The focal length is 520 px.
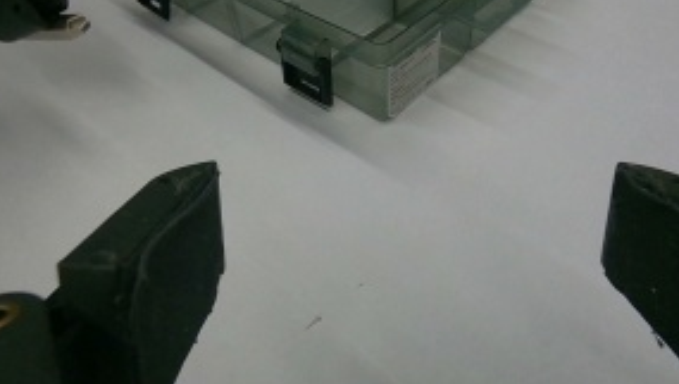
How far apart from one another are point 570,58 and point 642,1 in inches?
2.83

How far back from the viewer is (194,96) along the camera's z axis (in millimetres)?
241

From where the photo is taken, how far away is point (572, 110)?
215 mm

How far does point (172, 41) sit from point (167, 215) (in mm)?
223

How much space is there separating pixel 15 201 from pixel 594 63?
256mm

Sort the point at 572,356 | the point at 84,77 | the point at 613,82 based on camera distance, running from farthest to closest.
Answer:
the point at 84,77 > the point at 613,82 > the point at 572,356

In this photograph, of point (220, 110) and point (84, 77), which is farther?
point (84, 77)

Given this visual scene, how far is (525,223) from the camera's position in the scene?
18.1 centimetres

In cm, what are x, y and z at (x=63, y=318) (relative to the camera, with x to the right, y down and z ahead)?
(-3.3, 1.5, 6.5)

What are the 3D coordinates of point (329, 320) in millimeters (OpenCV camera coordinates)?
(-3, 40, 164)

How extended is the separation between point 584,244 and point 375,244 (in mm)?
72

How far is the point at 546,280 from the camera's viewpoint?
0.546ft

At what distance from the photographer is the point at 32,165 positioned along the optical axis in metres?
0.219

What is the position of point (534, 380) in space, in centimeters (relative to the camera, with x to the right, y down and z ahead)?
(5.6, 5.3, 14.7)

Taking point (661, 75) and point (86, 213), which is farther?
point (661, 75)

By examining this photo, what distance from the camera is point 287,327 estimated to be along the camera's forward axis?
164mm

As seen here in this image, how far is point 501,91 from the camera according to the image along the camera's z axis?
227 millimetres

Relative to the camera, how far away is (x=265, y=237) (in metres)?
0.187

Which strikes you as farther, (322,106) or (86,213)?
(322,106)

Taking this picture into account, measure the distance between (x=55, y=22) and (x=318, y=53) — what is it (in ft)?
0.346

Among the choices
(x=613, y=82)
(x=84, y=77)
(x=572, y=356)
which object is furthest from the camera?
(x=84, y=77)

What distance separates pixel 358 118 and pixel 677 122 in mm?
134

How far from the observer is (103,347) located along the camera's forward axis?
0.065 meters
